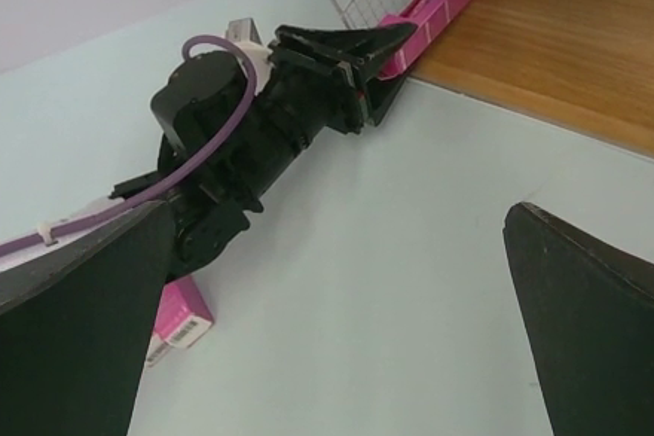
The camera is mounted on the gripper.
Compared with the fingertips, the pink carton at (183,317) sits off to the side by 0.135m to the left.
The pink carton at (183,317) appears at a camera distance of 0.500m.
